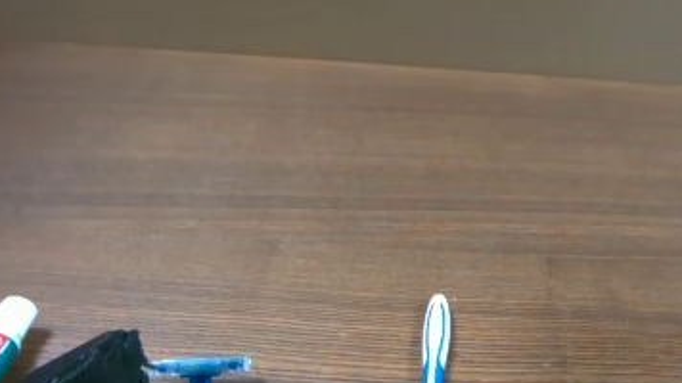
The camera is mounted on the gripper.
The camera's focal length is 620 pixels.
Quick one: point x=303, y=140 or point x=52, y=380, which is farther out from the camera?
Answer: Point x=303, y=140
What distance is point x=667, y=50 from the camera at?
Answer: 55.7cm
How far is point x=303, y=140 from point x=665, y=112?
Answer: 33.0cm
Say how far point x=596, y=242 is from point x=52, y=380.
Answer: 35.9cm
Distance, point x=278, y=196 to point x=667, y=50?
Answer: 40.4cm
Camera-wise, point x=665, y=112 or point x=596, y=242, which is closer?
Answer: Point x=596, y=242
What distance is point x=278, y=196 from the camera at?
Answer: 43.0cm
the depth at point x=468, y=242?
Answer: 38.6cm
